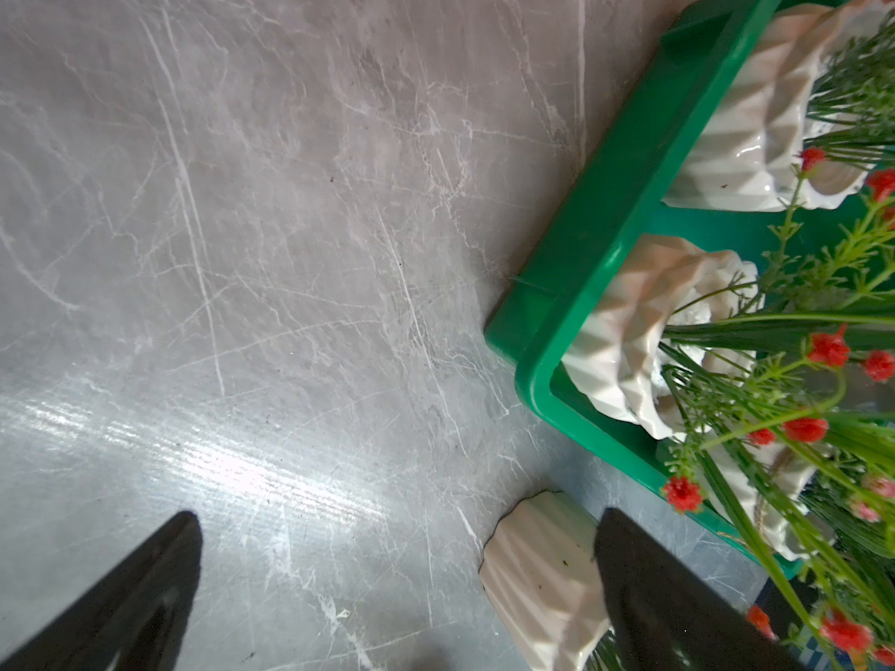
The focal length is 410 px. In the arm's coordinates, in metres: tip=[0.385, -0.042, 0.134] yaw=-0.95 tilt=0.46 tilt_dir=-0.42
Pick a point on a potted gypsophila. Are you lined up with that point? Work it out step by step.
Potted gypsophila: pixel (863, 83)
Going straight down, the gripper lands at: (307, 354)
Error right in the image ≈ 0.198 m
Error up in the image ≈ 0.110 m
Image right, in the arm's axes = (cos(yaw), sin(yaw)) = (cos(-0.95), sin(-0.95)) = (0.582, -0.813)
Image up, in the arm's axes = (-sin(yaw), cos(yaw)) = (0.813, 0.582)
Move = error right · image right + error up · image up = 0.198 · (0.582, -0.813) + 0.110 · (0.813, 0.582) = (0.205, -0.097) m
New position = tip + move = (0.385, -0.042) + (0.205, -0.097) = (0.590, -0.139) m
Distance to move = √(0.205² + (-0.097)²) = 0.227 m
Lined up (within 0.02 m)? 0.227 ≥ 0.02, so no
